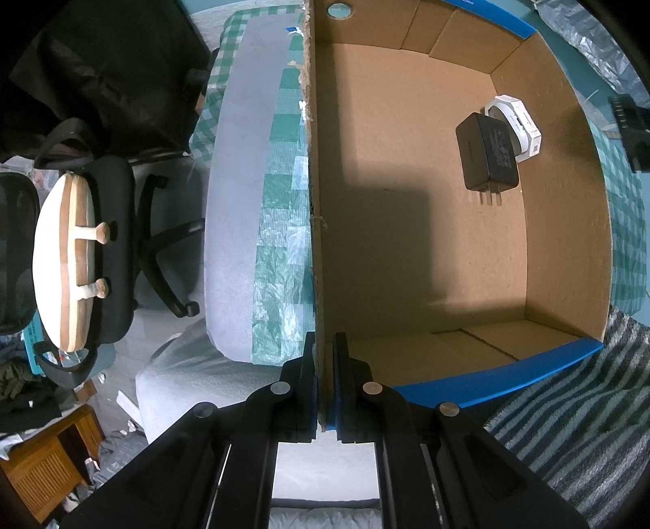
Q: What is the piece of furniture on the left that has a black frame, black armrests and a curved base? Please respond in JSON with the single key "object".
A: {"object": "office chair"}
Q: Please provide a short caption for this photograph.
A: Gripper at an open cardboard box
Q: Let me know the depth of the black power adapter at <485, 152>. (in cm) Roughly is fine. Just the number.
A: 15
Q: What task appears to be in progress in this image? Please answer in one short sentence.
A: A gripper appears to be handling an open cardboard box containing a couple of small items.
